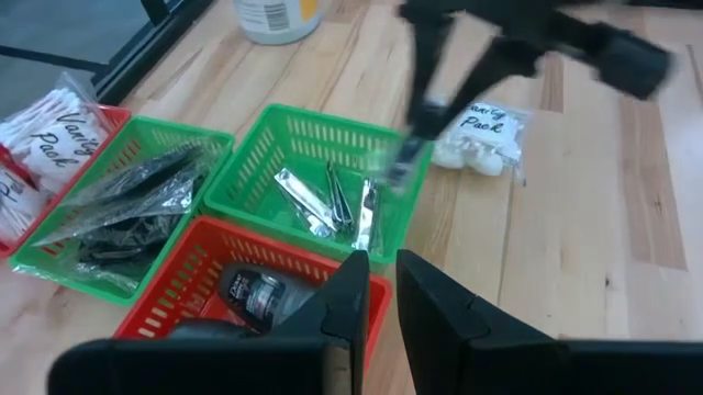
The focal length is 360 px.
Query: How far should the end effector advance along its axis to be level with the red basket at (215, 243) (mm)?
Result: 147 mm
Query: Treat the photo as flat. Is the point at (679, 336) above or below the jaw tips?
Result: below
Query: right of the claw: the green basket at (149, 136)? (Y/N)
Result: N
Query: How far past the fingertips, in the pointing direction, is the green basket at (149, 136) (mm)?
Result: 235 mm
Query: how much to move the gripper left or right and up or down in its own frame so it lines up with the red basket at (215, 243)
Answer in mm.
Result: left by 116 mm, down by 67 mm
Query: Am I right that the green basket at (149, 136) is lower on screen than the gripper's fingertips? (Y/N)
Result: N
